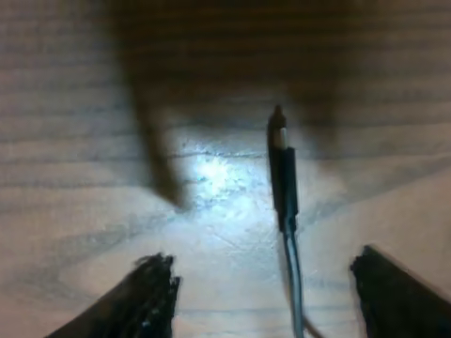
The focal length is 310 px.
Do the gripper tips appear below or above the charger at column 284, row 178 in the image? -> Below.
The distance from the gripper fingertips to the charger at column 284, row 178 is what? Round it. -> Around 4 cm.
